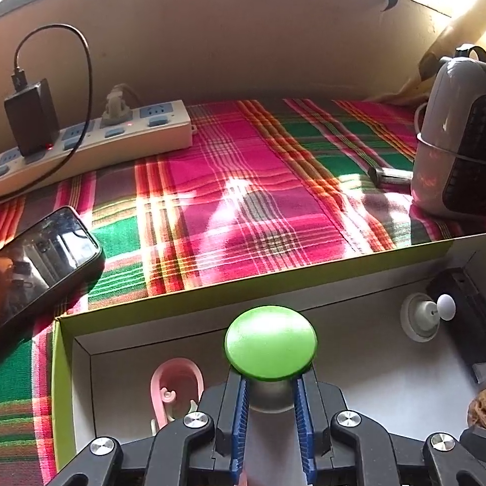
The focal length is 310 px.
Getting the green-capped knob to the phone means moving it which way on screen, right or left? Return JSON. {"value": "left"}
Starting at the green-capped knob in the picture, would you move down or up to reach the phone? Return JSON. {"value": "up"}
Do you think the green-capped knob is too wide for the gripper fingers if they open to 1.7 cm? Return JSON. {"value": true}
